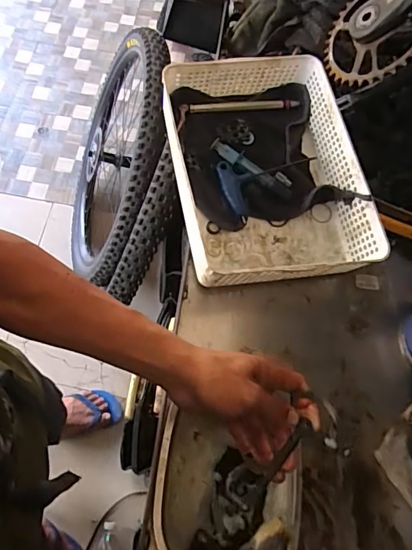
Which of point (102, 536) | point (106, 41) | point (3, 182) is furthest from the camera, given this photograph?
point (106, 41)

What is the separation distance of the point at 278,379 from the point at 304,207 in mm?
287

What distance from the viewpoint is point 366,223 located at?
0.66m

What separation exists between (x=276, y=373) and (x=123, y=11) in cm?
199.8

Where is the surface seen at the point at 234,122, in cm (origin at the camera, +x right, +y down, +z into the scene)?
(4.3, -24.2, 70.9)

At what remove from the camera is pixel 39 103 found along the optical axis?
1.74 m

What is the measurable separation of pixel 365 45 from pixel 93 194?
3.974 feet

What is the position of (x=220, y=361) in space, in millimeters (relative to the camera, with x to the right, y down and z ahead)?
(10, 77, 457)

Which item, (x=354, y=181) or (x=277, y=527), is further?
(x=354, y=181)

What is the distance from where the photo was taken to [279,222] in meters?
0.69

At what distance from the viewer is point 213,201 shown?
67.1cm

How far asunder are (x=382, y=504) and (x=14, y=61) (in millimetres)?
1946

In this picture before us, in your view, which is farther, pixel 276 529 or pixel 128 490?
pixel 128 490

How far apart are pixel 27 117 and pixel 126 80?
0.59 m

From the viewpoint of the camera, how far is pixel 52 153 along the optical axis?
1650 millimetres

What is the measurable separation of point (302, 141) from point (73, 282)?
18.44 inches

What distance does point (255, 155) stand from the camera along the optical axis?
710mm

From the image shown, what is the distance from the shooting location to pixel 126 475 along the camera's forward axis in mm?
1319

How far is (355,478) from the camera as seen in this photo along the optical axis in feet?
1.98

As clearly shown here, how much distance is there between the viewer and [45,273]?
1.384ft

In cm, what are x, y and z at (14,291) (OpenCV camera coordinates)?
(-17.9, 1.4, 41.5)

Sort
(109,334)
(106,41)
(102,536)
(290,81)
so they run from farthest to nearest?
1. (106,41)
2. (102,536)
3. (290,81)
4. (109,334)
